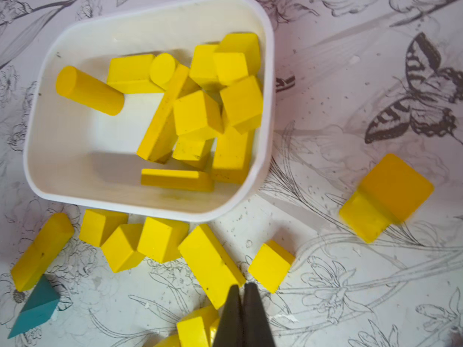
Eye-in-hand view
Q: At the same distance, could all of the white plastic tray near 85,164 be captured in a frame sized to just contain the yellow block near 82,89?
(A) yes (B) no
A: B
Q: Which would need the larger protective sleeve, the yellow block near 82,89 or the white plastic tray near 85,164?
(A) the yellow block (B) the white plastic tray
A: B
Q: If the image were cropped to keep only x >= width / 2, would the yellow block near 82,89 be cut out?
(A) no (B) yes
A: B
Q: Which side edge of the frame is the yellow block near 82,89 farthest from: right or left?
(A) left (B) right
A: B
